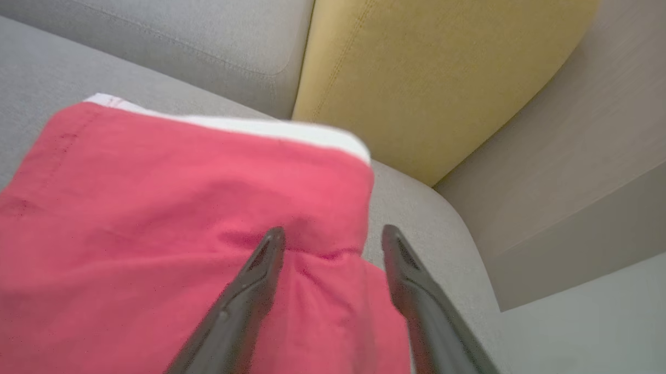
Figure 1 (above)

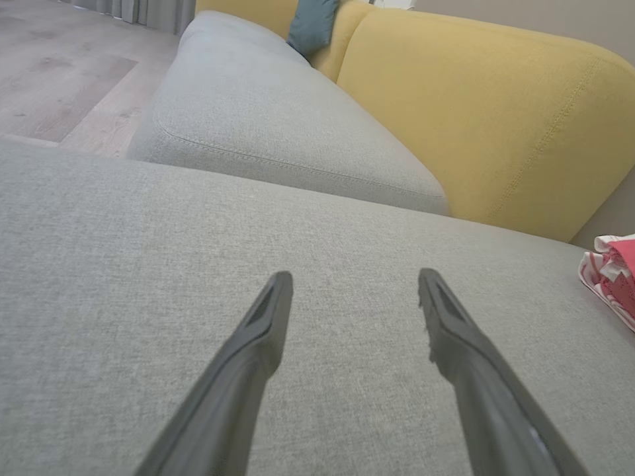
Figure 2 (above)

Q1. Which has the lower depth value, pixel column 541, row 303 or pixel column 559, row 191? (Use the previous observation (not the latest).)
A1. pixel column 559, row 191

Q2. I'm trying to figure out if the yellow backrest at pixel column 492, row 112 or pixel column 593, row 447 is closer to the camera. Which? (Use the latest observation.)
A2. pixel column 593, row 447

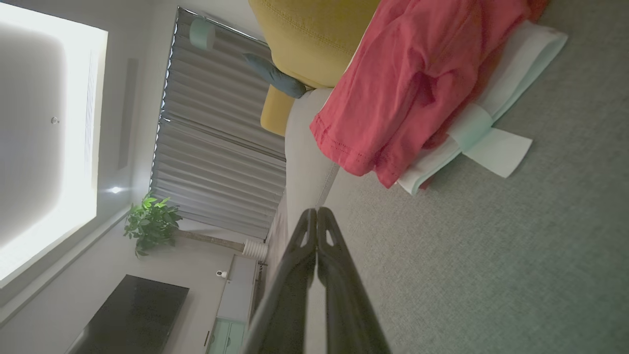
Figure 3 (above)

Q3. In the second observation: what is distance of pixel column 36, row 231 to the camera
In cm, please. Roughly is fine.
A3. about 18 centimeters

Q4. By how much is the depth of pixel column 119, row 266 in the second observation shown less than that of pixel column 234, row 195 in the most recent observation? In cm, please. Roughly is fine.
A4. 394 centimeters

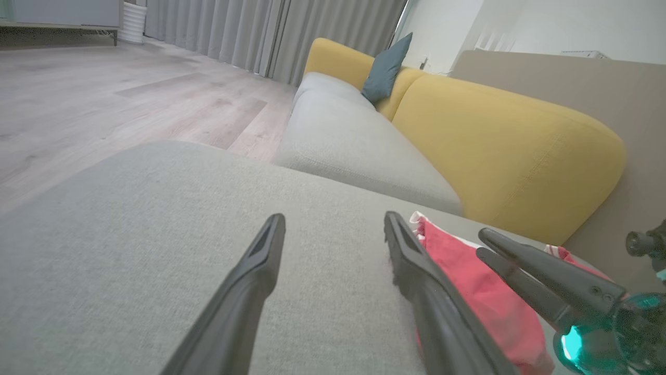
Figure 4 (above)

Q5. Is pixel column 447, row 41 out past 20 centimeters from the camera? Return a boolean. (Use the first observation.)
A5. true

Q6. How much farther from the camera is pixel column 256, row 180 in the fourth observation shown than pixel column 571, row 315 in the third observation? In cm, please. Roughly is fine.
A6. 29 centimeters

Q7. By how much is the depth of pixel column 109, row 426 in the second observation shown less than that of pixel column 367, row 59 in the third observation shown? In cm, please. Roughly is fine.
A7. 7 centimeters

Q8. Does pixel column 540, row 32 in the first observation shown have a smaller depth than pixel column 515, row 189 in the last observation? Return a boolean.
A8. true

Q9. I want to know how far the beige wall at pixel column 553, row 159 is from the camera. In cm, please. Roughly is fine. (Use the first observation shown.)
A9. about 38 centimeters

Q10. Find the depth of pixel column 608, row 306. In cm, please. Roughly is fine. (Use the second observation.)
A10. about 31 centimeters

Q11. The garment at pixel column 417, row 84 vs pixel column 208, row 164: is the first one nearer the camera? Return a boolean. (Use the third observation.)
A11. true

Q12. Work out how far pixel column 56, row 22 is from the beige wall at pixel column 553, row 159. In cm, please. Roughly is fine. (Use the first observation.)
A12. about 71 centimeters

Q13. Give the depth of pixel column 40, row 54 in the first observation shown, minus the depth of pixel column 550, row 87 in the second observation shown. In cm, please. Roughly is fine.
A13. -29 centimeters

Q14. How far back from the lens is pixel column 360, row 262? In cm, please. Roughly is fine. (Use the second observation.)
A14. about 24 centimeters

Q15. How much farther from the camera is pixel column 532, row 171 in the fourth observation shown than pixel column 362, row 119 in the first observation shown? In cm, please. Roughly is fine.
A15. 22 centimeters

